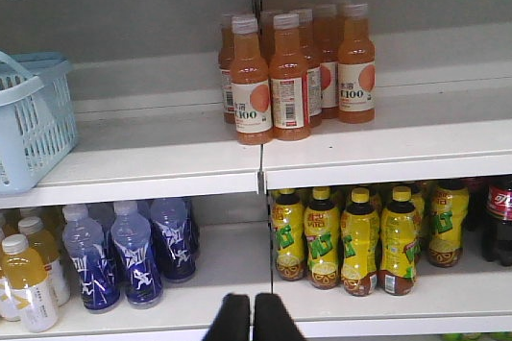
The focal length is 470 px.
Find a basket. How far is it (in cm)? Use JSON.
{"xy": [10, 121], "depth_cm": 66.3}
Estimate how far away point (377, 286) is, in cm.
89.5
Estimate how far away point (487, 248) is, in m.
0.94
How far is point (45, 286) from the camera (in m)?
0.86
